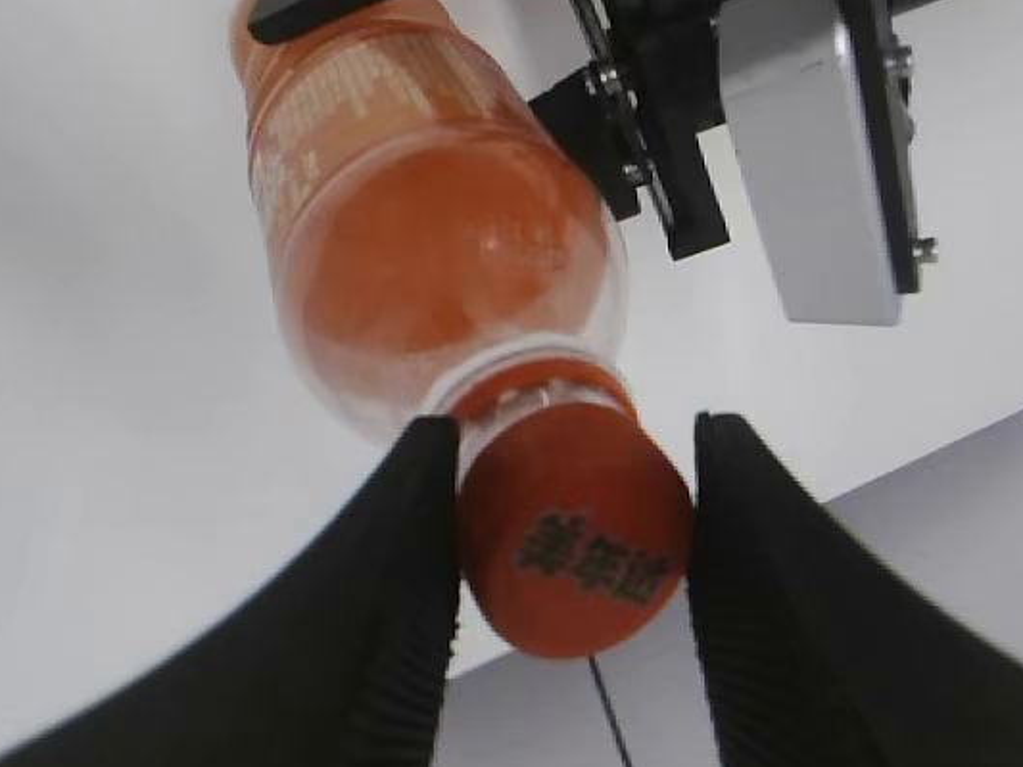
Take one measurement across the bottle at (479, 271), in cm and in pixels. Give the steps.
True size ≈ 6.1 cm
Edges: (323, 385), (594, 188)
Apparent size = √((594 - 323)² + (385 - 188)²) = 335 px
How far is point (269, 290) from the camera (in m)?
0.359
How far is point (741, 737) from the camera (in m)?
0.097
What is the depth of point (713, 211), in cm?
27.3
